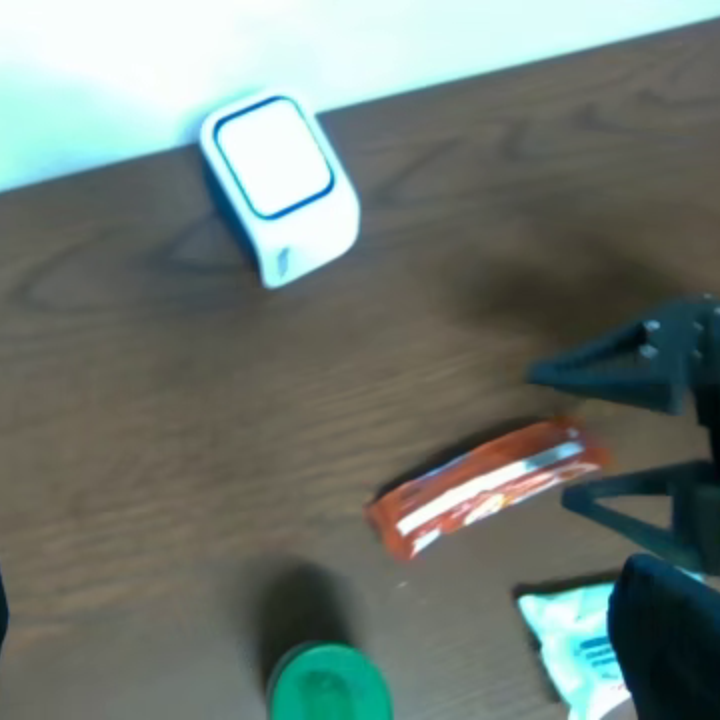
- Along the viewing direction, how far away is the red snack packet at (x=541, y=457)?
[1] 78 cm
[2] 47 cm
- [2]
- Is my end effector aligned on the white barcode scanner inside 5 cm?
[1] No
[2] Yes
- [2]
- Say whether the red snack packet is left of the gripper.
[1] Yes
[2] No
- [2]
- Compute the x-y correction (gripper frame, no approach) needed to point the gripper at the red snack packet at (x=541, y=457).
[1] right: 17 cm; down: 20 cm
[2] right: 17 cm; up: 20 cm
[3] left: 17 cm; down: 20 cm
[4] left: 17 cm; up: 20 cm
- [1]
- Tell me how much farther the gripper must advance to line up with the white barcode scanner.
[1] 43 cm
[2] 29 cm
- [1]
